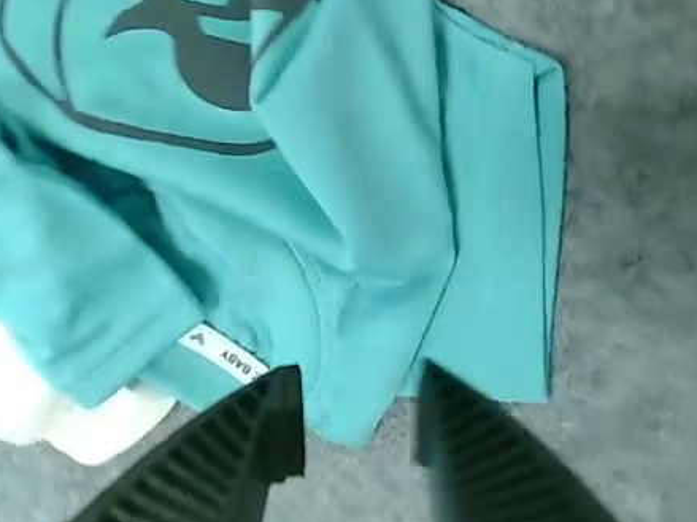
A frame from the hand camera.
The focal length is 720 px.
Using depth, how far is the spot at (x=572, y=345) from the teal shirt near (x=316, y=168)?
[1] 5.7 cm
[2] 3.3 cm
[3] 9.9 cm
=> [3]
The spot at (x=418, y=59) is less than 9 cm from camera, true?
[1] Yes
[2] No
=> [2]
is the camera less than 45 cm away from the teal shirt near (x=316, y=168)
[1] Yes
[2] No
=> [1]
